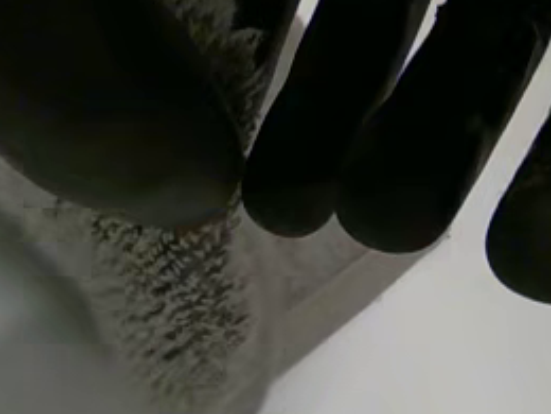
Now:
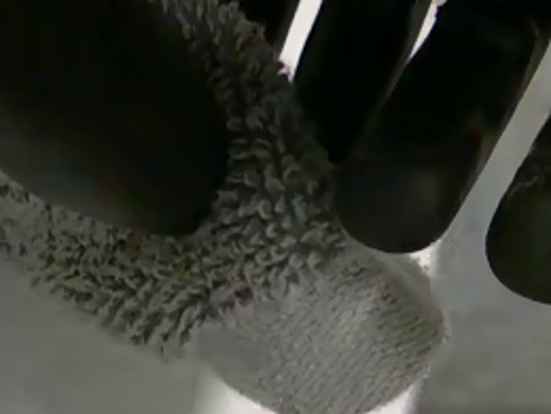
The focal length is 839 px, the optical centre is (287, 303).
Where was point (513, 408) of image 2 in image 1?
out of view
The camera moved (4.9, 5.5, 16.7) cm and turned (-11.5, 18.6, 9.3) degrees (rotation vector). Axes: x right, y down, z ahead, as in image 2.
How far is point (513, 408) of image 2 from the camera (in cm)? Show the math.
In image 1: out of view, so can't triangulate
Estimated depth ~ 84.2 cm
